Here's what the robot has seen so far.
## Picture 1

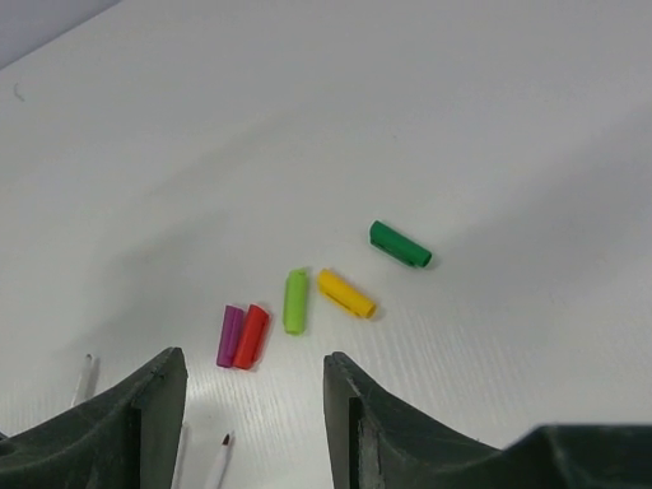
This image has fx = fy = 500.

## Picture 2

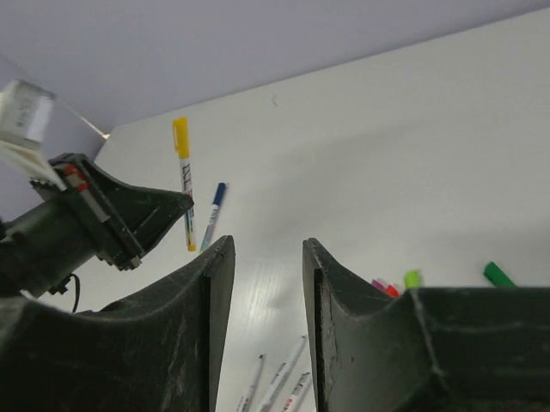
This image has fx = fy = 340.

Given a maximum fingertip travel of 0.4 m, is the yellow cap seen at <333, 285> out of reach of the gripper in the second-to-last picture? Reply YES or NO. NO
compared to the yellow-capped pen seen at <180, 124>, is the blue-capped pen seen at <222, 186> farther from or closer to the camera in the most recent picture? Farther
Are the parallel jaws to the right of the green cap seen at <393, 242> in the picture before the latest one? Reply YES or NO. NO
